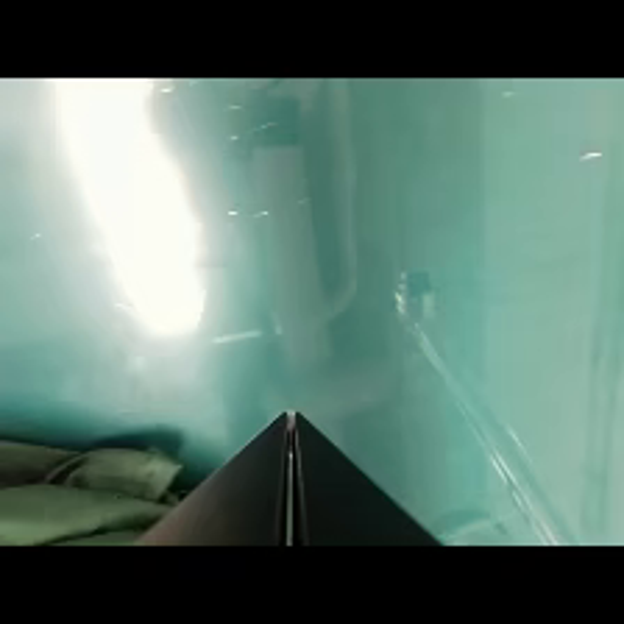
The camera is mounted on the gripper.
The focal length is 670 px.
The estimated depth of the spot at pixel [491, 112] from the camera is 313 mm.
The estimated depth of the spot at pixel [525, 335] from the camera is 374 mm.
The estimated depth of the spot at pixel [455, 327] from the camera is 367 mm.
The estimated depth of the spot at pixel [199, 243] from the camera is 331 mm.
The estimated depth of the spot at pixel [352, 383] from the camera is 378 mm.
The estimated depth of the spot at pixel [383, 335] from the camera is 365 mm.
